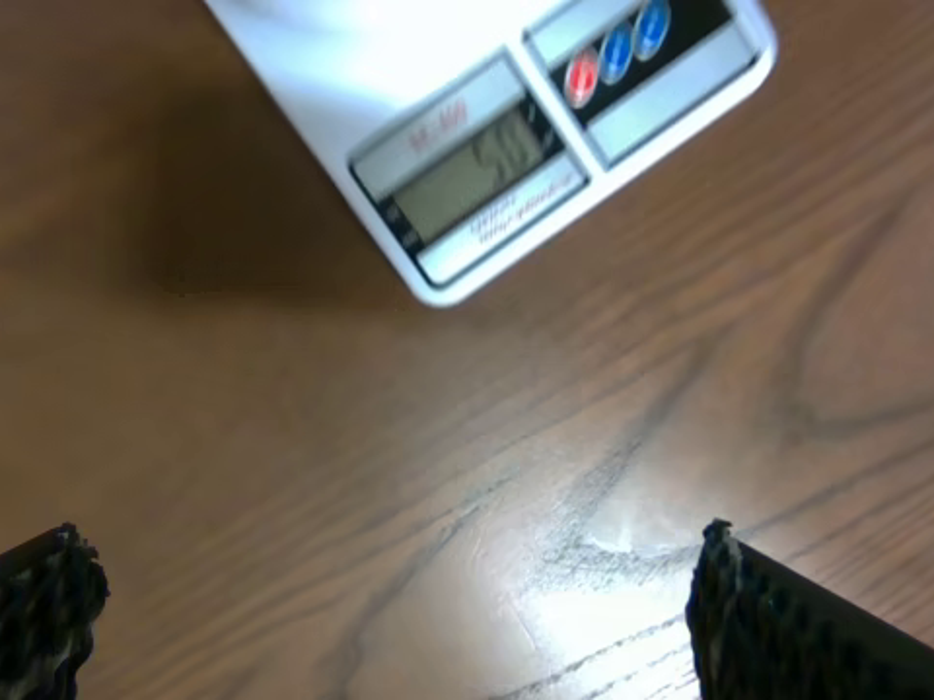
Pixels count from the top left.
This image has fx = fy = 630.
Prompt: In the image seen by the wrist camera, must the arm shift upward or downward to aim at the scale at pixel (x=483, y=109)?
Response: Up.

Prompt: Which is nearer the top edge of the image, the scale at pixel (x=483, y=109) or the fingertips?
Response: The scale at pixel (x=483, y=109).

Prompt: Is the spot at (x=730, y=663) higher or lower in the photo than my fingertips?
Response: Lower.

